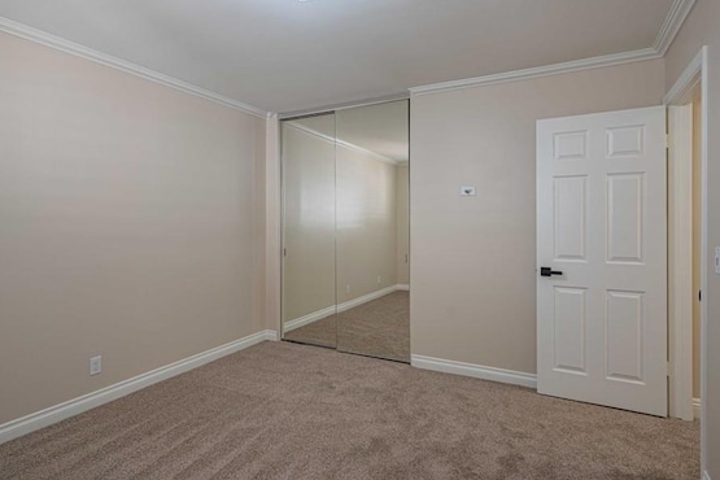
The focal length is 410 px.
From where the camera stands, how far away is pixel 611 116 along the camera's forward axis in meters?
2.87

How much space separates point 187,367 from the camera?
12.0ft

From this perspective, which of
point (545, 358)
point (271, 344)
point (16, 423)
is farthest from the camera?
point (271, 344)

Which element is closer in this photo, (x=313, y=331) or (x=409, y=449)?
(x=409, y=449)

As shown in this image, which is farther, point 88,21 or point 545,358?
point 545,358

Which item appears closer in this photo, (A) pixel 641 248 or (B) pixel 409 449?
(B) pixel 409 449

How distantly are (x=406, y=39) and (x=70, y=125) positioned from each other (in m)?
2.36

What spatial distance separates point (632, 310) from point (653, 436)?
31.0 inches

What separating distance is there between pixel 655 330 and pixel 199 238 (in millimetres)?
3695

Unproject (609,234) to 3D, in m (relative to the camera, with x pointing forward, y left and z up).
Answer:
(2.92, -1.77, 0.04)

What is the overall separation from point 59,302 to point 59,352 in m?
0.33

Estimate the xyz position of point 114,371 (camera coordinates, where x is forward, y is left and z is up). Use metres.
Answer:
(3.09, 1.85, -0.99)

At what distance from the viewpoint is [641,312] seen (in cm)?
286

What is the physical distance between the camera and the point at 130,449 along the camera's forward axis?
7.85ft

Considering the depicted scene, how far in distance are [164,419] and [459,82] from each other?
11.3ft

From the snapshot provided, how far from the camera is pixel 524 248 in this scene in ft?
10.9

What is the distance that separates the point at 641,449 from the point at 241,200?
12.5 ft

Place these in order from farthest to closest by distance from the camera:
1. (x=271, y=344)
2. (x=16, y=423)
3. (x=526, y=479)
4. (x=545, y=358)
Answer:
(x=271, y=344), (x=545, y=358), (x=16, y=423), (x=526, y=479)

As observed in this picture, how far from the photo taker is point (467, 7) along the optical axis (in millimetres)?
2303

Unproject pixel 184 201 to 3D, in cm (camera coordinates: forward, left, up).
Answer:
(363, 157, 35)

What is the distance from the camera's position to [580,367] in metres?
3.05

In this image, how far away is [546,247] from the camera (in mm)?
3125

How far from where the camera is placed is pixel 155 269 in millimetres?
3378
